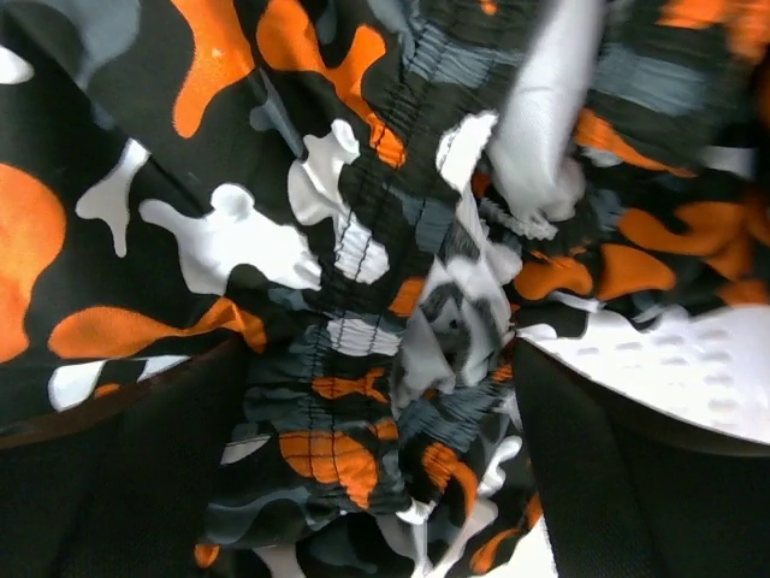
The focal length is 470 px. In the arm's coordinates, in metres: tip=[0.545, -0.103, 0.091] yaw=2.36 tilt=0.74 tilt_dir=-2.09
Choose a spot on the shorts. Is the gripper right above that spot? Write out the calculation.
Shorts: pixel (349, 240)
Where the gripper would land: (377, 346)
Gap right in the picture: about 0.001 m
Gap up in the picture: about 0.035 m
Picture right, in the arm's axes = (cos(yaw), sin(yaw)) = (cos(2.36), sin(2.36)) = (-0.710, 0.704)
Picture up, in the arm's axes = (-sin(yaw), cos(yaw)) = (-0.704, -0.710)
Move = gap right * picture right + gap up * picture up = 0.001 * (-0.710, 0.704) + 0.035 * (-0.704, -0.710) = (-0.025, -0.024) m
Goal = tip + move = (0.545, -0.103) + (-0.025, -0.024) = (0.520, -0.127) m
Distance to move = sqrt((-0.025)^2 + (-0.024)^2) = 0.035 m
Lined up (within 0.02 m)? 0.035 >= 0.02, so no
